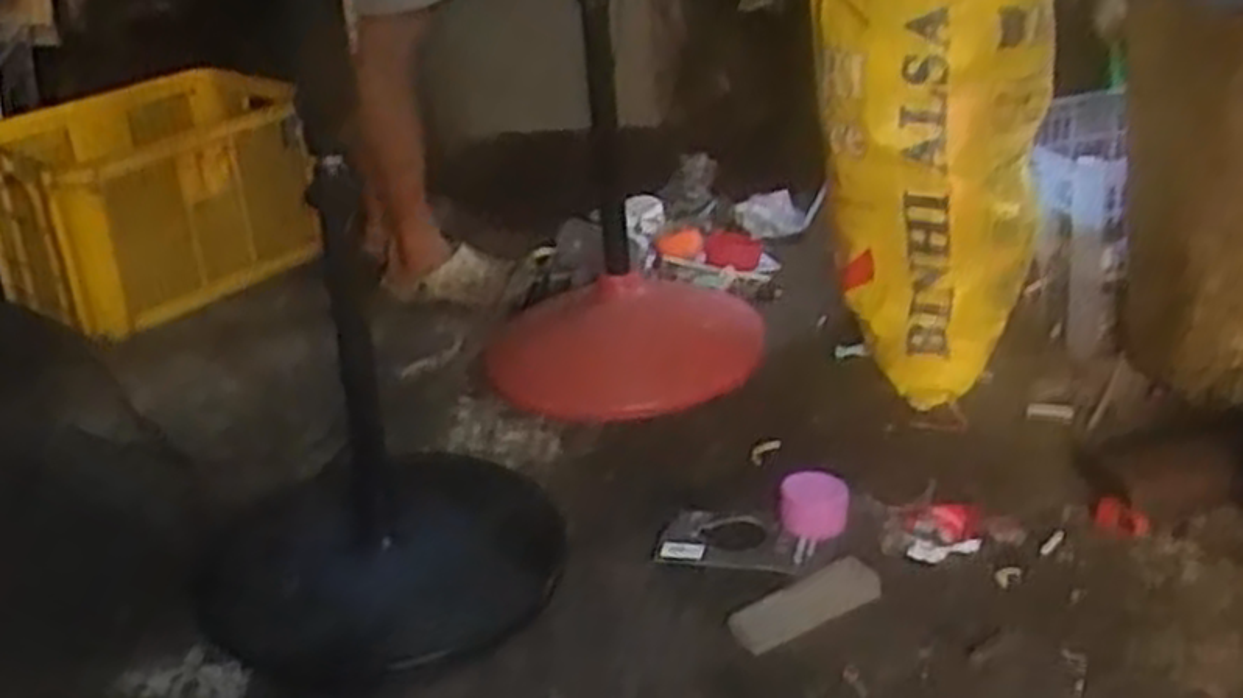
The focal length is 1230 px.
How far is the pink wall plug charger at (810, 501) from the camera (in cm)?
132.8
